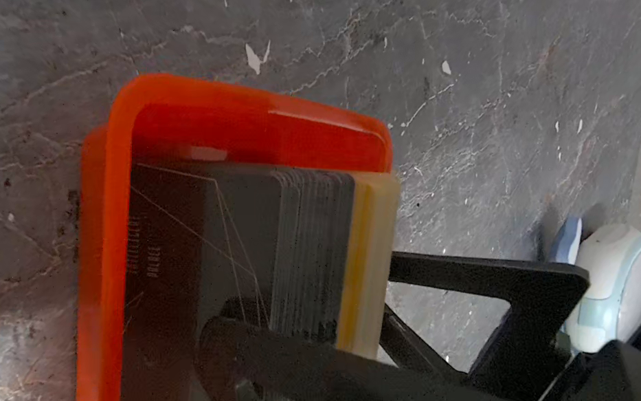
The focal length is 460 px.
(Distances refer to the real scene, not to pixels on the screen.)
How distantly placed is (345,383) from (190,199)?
2.16 inches

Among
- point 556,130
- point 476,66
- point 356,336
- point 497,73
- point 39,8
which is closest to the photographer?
point 39,8

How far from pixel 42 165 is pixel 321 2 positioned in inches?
4.63

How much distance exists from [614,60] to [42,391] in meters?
0.48

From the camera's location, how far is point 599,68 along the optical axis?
1.403 feet

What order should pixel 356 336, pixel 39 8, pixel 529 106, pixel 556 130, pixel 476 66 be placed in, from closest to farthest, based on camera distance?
pixel 39 8 → pixel 356 336 → pixel 476 66 → pixel 529 106 → pixel 556 130

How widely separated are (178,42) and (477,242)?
23.2 cm

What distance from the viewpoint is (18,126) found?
0.10 meters

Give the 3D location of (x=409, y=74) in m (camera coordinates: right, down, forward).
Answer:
(0.037, -0.052, 0.233)

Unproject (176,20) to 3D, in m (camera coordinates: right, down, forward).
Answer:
(-0.043, -0.050, 0.137)

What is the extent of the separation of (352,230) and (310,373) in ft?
0.17

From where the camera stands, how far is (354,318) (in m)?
0.14

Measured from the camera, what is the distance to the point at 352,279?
0.455 ft

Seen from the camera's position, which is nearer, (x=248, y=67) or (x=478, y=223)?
(x=248, y=67)

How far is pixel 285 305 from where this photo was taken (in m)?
0.12

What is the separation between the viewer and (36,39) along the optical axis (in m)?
0.11

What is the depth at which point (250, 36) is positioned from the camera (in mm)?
160

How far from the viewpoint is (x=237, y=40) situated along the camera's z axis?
155 millimetres

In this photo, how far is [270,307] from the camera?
0.376 feet

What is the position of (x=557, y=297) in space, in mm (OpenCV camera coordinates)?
(71, 29, 162)

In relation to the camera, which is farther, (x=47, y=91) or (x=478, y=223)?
(x=478, y=223)

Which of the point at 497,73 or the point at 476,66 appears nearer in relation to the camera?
the point at 476,66

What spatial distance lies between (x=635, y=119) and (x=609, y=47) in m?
0.13
